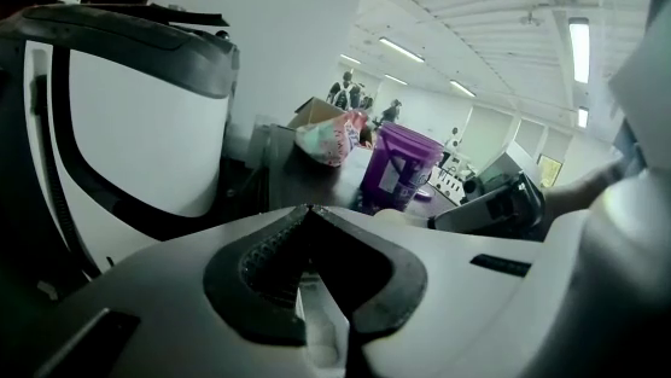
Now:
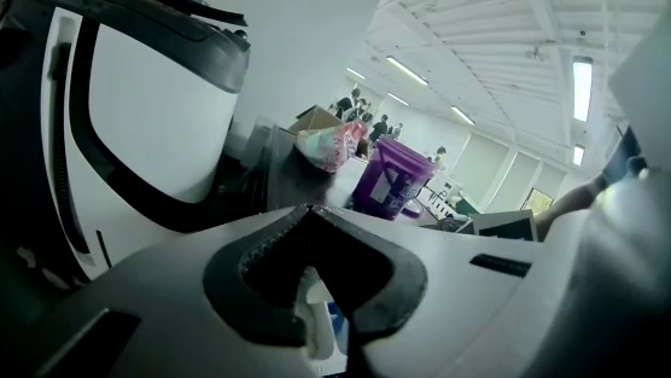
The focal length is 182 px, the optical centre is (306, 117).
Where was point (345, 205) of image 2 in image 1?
[353, 200]
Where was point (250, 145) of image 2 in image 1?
[252, 146]
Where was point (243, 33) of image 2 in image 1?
[224, 33]
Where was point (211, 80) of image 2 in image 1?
[194, 88]
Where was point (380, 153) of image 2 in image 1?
[384, 142]
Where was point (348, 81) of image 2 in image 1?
[343, 68]
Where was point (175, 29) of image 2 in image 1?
[147, 41]
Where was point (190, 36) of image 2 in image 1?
[164, 46]
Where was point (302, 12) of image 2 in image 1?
[287, 4]
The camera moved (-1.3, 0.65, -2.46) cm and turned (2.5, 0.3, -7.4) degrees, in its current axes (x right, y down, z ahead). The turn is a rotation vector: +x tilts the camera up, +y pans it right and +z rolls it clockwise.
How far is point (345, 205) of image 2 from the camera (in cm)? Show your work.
In image 1: (353, 200)
Lens distortion: too large to triangulate
Depth ≈ 37.8 cm
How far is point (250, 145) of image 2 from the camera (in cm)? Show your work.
In image 1: (252, 146)
Lens distortion: small
Corrected for the turn = (252, 146) rotated by (-2.5, -0.3, 7.4) degrees = (247, 147)
Shift in x = 247 - 250 = -3 px, too small to triangulate
Depth ≈ 118.6 cm
